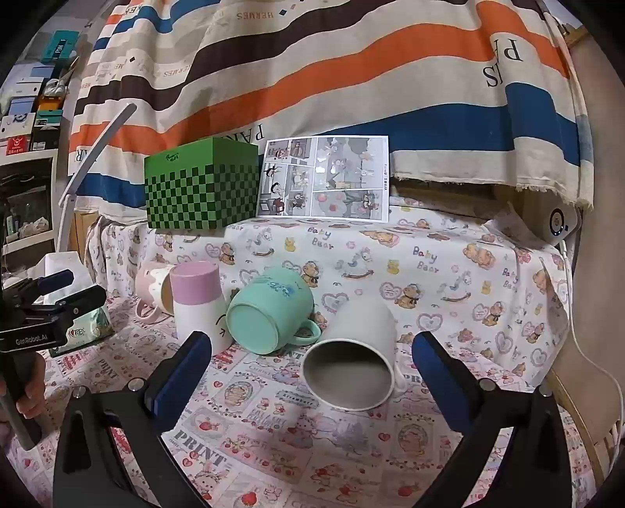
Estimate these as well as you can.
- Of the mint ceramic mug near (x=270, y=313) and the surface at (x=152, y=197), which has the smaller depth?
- The mint ceramic mug near (x=270, y=313)
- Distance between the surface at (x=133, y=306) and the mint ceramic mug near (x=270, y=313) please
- 32.7 cm
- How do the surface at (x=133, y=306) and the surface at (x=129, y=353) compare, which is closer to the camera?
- The surface at (x=129, y=353)
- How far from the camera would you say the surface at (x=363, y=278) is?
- 29.6 cm
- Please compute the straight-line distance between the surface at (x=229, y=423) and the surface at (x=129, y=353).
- 18.6 cm
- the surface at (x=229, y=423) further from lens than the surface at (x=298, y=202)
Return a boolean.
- False
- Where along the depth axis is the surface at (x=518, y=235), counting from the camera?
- 28.5 cm
